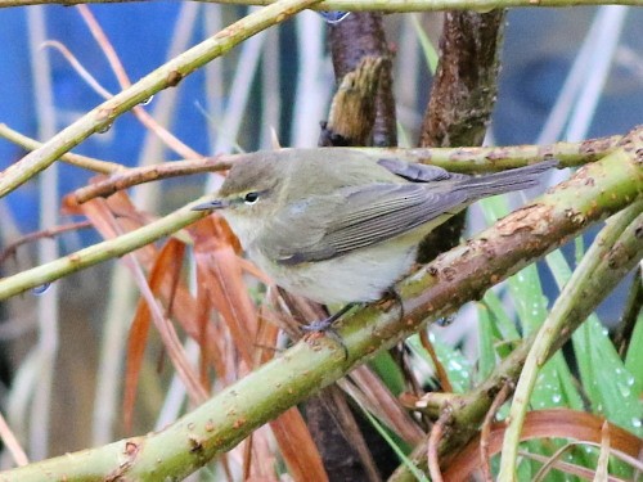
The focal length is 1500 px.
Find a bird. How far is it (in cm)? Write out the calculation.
Location: (345, 215)
Opposite edges: (193, 207), (556, 163)
Span in pixels = √((556 - 193)² + (207 - 163)²) = 366 px
Real span ≈ 10.7 cm
Distance from the camera = focal length · real span / span in pixels = 1500 · 10.7 / 366 = 43.9 cm
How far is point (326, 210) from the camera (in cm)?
45.0
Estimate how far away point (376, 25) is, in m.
0.47
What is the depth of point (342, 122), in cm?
44.1
